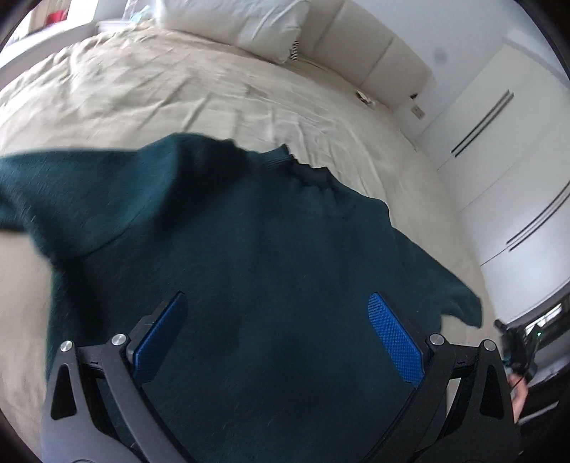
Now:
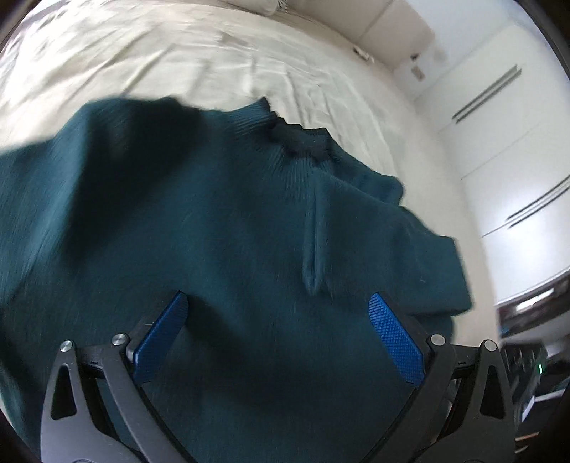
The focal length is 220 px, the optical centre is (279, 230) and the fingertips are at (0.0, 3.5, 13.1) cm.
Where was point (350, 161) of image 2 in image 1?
[346, 190]
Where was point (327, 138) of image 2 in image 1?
[328, 174]
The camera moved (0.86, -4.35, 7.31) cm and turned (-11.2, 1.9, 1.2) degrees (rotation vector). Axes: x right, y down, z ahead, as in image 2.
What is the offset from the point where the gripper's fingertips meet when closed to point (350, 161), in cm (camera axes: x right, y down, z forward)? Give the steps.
Match in image 1: (346, 190)
Lens distortion: too large to triangulate
Depth: about 20.3 cm
Right of the camera: about 7.0 cm
Down from the camera: about -6.8 cm
From the fingertips = (right, down, depth) - fingertips = (7.0, -6.8, 20.3) - (0.0, 3.5, 13.1) = (7.0, -10.3, 7.2) cm
Would the fingertips close on that exact spot? no
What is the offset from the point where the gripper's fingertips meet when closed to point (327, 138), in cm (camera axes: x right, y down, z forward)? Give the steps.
Match in image 1: (328, 174)
Lens distortion: too large to triangulate
Depth: about 20.9 cm
Right of the camera: about 4.9 cm
Down from the camera: about -9.5 cm
From the fingertips = (right, down, depth) - fingertips = (4.9, -9.5, 20.9) - (0.0, 3.5, 13.1) = (4.9, -13.0, 7.8) cm
Would the fingertips close on that exact spot? no
